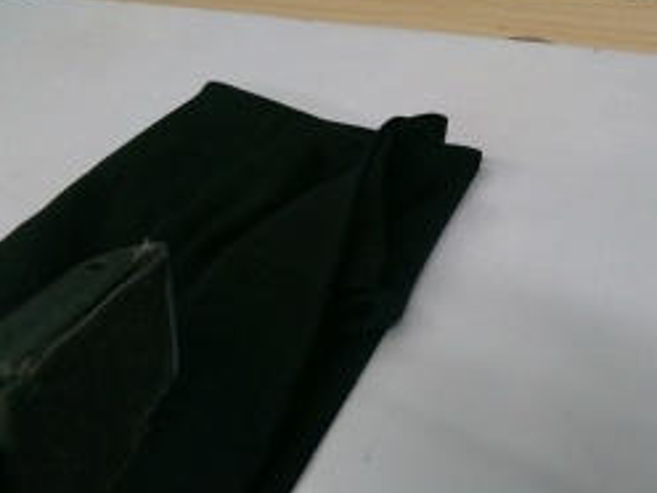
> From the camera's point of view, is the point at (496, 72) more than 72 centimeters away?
no
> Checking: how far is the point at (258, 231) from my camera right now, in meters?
0.234 meters
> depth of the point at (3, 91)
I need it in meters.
0.452 meters
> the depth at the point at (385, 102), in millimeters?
315 millimeters
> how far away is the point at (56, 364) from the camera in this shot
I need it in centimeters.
6.5 centimeters
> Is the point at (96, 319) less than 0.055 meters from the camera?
no
